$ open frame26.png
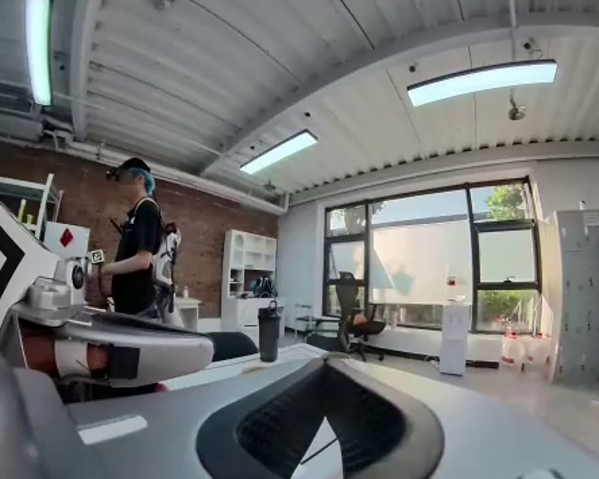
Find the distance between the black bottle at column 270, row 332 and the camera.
0.75 metres
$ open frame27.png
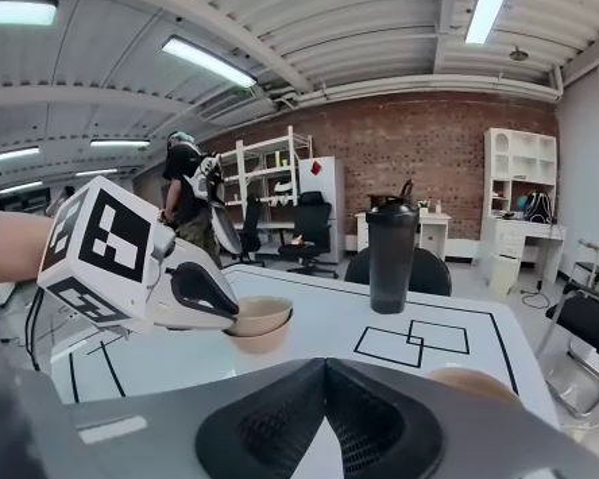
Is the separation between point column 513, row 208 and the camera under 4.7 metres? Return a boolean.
true
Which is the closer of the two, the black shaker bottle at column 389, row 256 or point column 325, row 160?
the black shaker bottle at column 389, row 256
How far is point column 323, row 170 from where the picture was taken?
2.69 metres
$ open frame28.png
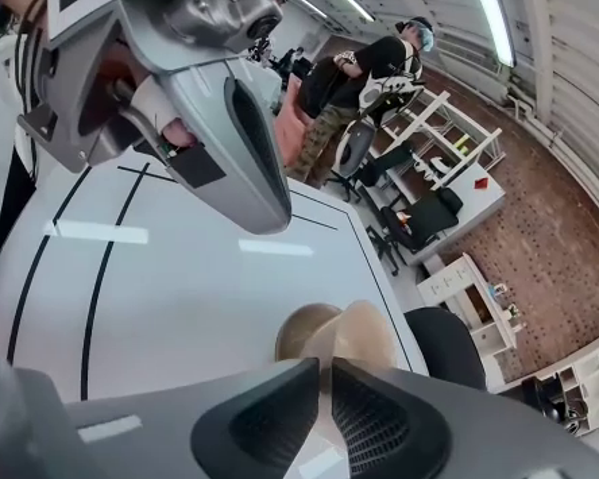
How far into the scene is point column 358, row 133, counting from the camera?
1.43 metres
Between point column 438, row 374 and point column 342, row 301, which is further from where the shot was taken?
point column 438, row 374
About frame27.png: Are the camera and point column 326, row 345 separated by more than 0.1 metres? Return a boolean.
true
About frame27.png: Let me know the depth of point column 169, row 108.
2.93 metres
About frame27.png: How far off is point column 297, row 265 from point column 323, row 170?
1.41 metres
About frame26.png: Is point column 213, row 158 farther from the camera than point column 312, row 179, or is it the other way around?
point column 312, row 179
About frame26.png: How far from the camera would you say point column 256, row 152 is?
2.90 metres
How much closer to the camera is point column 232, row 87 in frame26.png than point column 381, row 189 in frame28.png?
1.65 metres
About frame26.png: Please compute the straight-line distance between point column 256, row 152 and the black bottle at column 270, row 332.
2.76 metres
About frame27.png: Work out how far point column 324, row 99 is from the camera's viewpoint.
2.81 metres
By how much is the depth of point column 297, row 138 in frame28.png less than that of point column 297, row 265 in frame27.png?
1.25 metres
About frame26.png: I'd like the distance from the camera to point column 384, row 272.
3.21 metres
